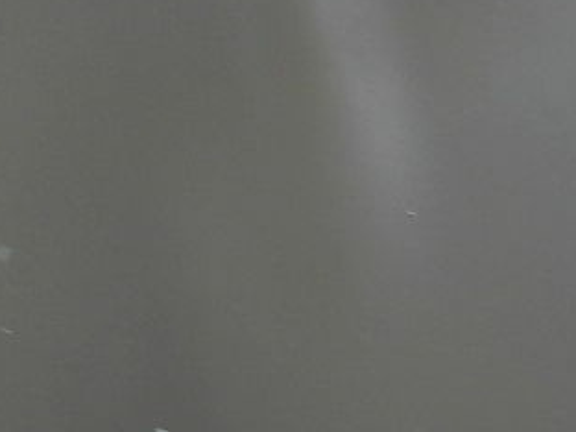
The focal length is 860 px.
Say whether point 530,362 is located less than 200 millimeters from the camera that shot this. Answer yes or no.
no
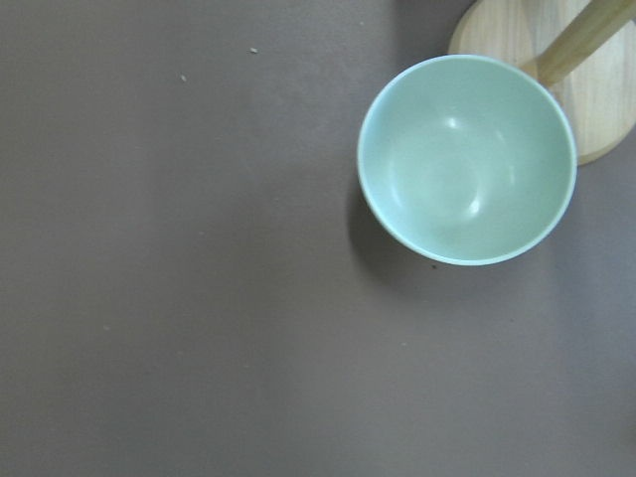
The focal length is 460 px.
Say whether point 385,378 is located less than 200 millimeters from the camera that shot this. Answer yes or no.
no
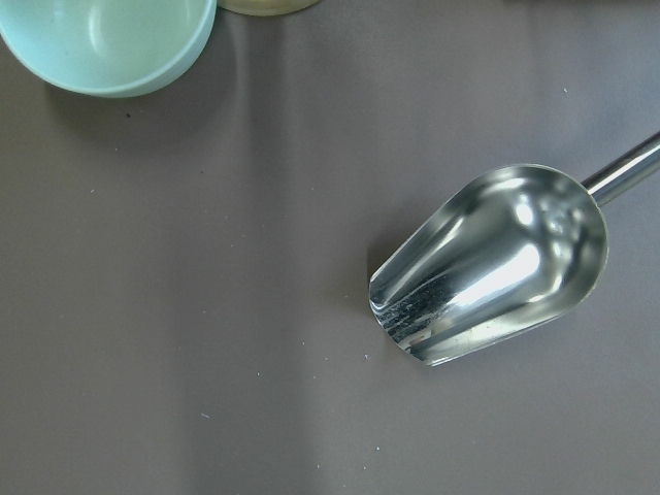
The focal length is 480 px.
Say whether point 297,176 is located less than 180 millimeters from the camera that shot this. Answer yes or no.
no
